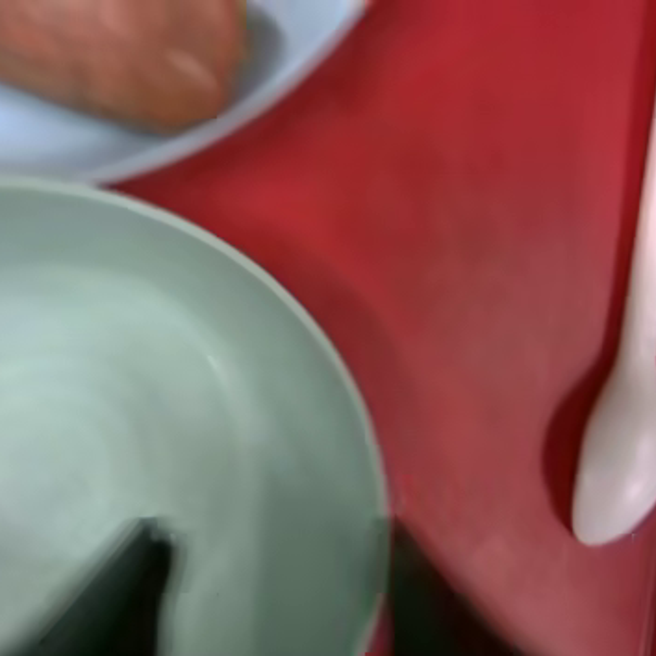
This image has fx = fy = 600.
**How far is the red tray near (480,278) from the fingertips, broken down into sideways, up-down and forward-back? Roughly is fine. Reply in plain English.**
Should be 55 millimetres to the right, 15 millimetres up and 80 millimetres forward.

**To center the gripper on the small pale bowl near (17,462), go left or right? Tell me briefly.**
My answer: left.

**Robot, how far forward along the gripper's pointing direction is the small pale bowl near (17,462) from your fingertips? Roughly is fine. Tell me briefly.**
Close to 34 millimetres.

